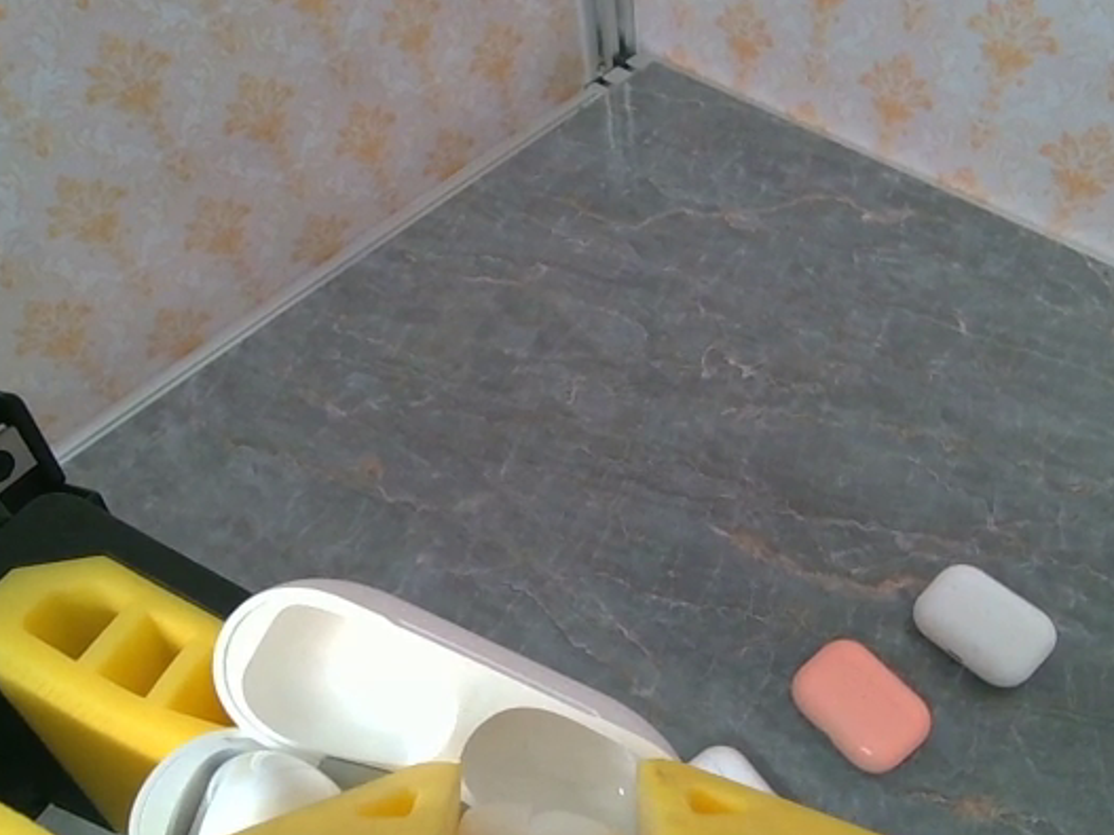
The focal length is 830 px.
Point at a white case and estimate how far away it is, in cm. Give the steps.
Location: (996, 633)
Opposite edges: (960, 661), (1007, 591)
Size in the image = √((1007 - 960)² + (661 - 591)²) = 84 px
Actual size ≈ 4.2 cm
Distance from the camera = focal length × actual size / size in the image = 830 × 4.2 / 84 = 41.5 cm
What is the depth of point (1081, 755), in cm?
37.4
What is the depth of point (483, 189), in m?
0.67
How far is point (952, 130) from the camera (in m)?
0.58
